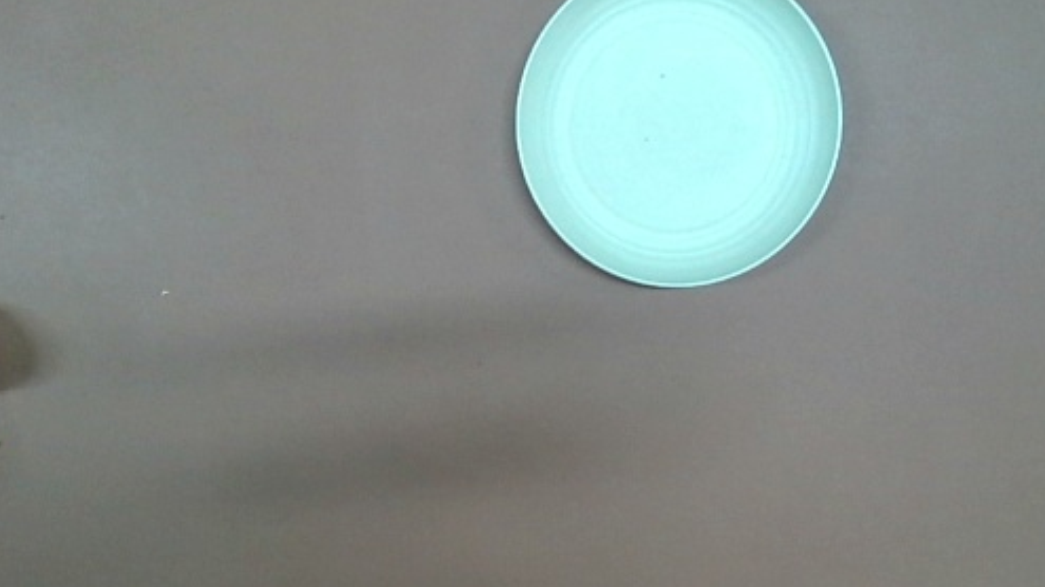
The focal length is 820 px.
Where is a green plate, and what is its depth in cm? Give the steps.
Pixel: (678, 102)
Edge pixels: (562, 237), (795, 4)
Span in the image = sqrt((795 - 562)^2 + (237 - 4)^2) = 330 px
Real span ≈ 22.6 cm
Depth = focal length * real span / span in the image = 820 * 22.6 / 330 = 56.2 cm
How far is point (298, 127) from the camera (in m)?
0.582
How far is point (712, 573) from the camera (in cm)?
63.5
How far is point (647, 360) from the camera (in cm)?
61.0
